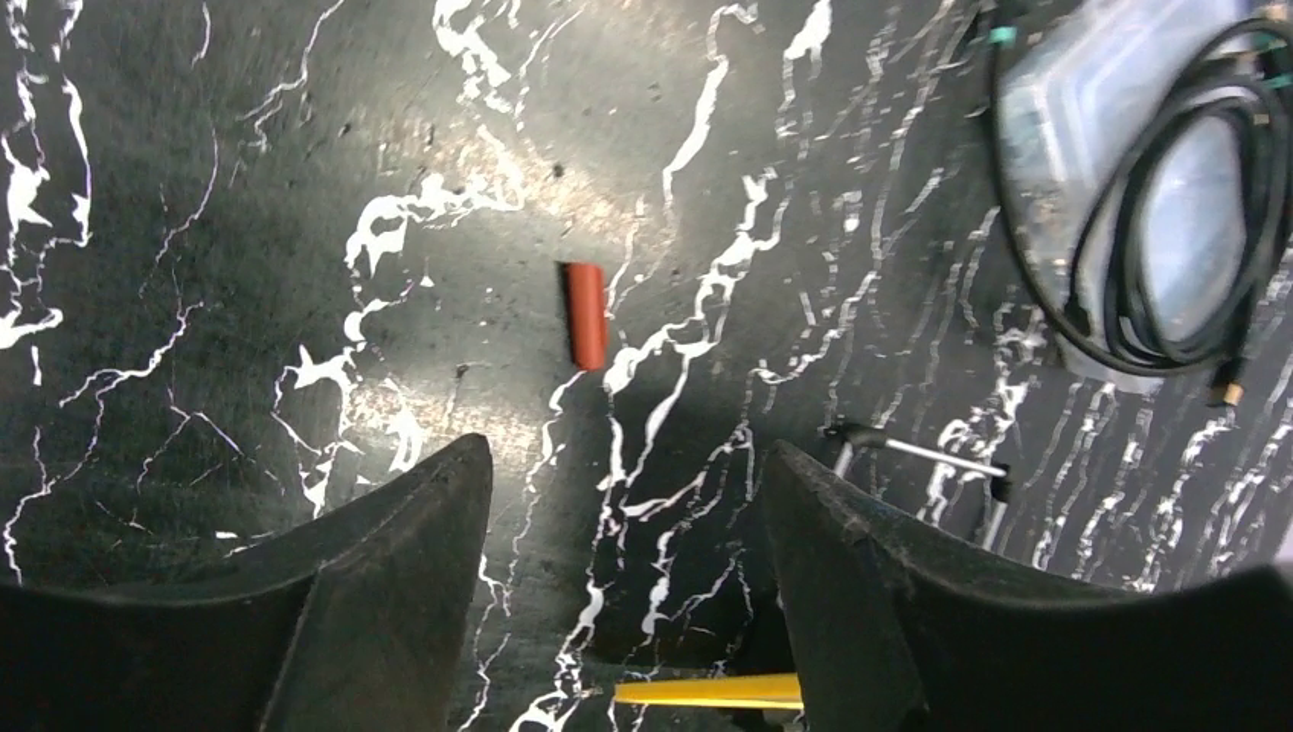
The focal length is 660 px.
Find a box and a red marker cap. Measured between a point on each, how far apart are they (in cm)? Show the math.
Box: at (1159, 183), depth ≈ 33.5 cm
Red marker cap: at (586, 314), depth ≈ 25.1 cm
Offset in the image plane ≈ 29.9 cm
Depth offset = 33.5 - 25.1 = 8.4 cm
Distance = √(offset in the image plane² + depth offset²) = √(29.9² + 8.4²) = 31.1 cm
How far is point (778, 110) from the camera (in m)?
0.275
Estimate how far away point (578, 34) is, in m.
0.232
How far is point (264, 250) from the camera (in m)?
0.206
